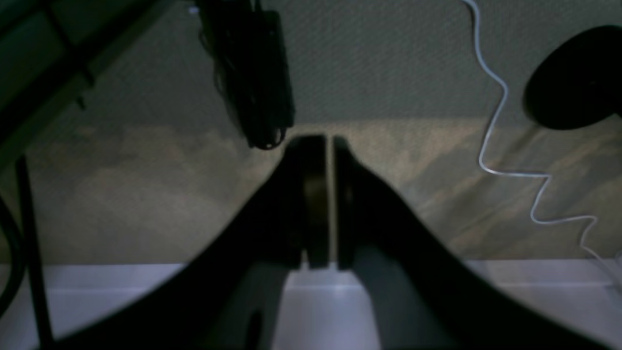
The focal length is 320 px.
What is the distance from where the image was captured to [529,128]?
69.7cm

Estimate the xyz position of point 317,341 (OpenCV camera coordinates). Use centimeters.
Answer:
(2.3, 55.3, 103.0)

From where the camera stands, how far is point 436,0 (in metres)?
0.532

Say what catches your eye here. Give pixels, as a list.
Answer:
- white cable [505, 91]

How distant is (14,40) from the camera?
0.141m

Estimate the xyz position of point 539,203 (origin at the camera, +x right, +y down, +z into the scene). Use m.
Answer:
(0.661, 0.083, 0.872)

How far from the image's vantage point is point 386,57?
0.601 meters

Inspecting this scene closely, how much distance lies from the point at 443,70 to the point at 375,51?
14.4 cm

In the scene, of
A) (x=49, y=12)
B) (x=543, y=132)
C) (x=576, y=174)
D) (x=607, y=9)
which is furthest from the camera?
(x=576, y=174)

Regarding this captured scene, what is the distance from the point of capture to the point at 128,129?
2.440 ft

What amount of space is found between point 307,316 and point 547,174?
84.5cm

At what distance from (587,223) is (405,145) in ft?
2.332

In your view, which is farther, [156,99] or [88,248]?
[88,248]

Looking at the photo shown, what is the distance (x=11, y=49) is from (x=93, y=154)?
2.519ft

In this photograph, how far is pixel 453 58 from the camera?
597mm

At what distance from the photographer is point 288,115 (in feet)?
2.190

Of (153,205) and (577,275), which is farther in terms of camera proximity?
(577,275)

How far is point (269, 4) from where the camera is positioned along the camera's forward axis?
1.784 feet
